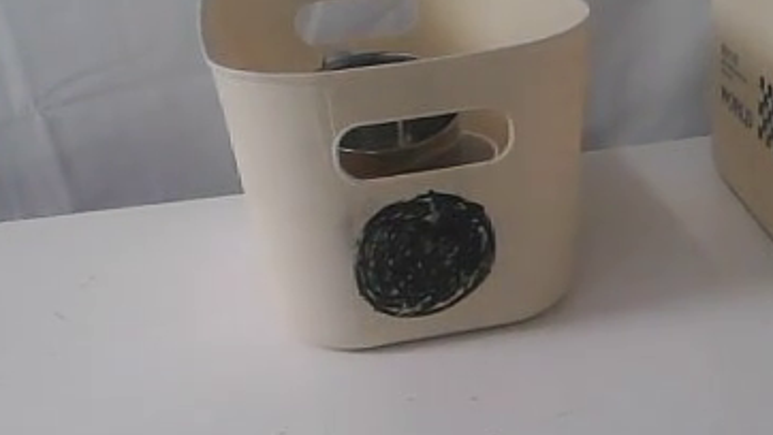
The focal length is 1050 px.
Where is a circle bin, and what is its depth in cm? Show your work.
Position in the image: (404, 248)
Opposite edges: (237, 167), (581, 118)
Size in pixels = √((581 - 237)² + (167 - 118)²) = 347 px
Physical size ≈ 15.9 cm
Distance = focal length × physical size / size in pixels = 1050 × 15.9 / 347 = 48.1 cm
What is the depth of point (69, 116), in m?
0.75
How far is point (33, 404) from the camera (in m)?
0.51
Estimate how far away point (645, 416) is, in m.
0.46
